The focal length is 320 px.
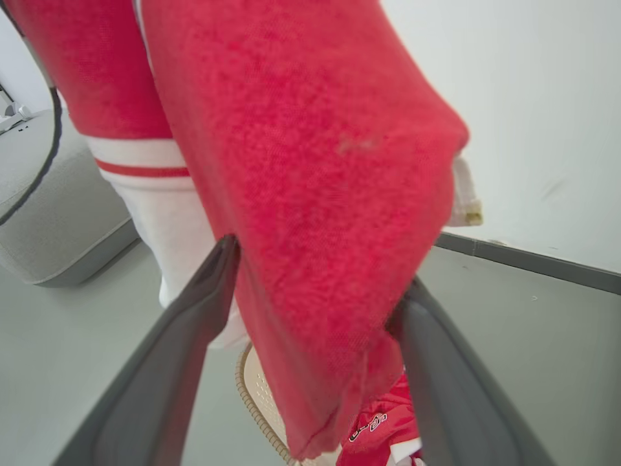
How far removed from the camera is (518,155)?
41.8 cm

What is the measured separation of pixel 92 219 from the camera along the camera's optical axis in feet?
2.05

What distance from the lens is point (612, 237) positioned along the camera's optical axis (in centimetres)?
42.7

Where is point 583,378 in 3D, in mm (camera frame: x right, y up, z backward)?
(321, -172, -387)

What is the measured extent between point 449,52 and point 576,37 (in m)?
0.12

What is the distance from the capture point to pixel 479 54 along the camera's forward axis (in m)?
0.37

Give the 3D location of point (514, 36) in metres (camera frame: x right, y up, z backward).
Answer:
(0.215, 0.207, -0.342)

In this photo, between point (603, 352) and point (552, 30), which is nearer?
point (552, 30)

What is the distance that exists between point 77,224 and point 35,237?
0.248 feet

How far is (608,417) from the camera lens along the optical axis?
355 mm

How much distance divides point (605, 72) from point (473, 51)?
12.7cm

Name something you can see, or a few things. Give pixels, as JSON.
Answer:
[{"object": "basket", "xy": [253, 388]}, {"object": "jersey", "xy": [318, 195]}]

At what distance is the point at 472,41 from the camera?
0.36 metres

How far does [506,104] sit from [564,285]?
27.5 cm

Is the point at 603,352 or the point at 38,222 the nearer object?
the point at 603,352

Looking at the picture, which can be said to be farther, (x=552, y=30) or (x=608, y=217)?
(x=608, y=217)

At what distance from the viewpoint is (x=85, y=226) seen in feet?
2.02

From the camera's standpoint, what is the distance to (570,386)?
1.264 feet
